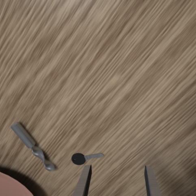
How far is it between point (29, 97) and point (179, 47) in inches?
8.46

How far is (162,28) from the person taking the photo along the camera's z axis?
0.21 m

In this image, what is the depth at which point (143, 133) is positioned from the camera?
0.27 meters

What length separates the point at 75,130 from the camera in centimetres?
29.0

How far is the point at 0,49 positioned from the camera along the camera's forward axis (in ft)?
0.84

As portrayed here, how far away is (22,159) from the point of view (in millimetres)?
330

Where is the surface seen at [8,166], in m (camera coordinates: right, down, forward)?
(-0.149, 0.116, 0.341)

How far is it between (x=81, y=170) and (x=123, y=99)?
15.3cm

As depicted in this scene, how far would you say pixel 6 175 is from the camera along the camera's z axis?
314mm

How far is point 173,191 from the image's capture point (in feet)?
1.02

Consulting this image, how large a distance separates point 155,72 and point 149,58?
21 millimetres

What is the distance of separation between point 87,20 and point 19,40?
0.09 meters

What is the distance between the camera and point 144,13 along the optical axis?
20.9 cm

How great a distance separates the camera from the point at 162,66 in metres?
0.23

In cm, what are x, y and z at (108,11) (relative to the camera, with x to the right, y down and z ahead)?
(1.2, -10.1, 21.5)

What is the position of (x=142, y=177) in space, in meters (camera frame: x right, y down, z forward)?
(0.076, 0.136, 0.308)
